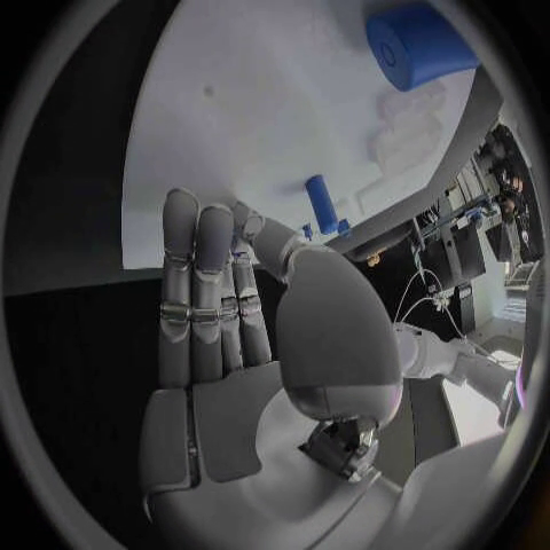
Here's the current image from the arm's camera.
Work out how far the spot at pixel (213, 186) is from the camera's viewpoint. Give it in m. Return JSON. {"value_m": 0.096}
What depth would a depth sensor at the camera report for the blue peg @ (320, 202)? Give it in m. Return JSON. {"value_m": 0.109}
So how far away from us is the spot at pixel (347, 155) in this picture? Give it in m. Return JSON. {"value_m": 0.108}
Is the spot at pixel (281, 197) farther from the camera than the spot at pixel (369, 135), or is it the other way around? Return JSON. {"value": "spot at pixel (281, 197)"}
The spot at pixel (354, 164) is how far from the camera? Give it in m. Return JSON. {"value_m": 0.122}
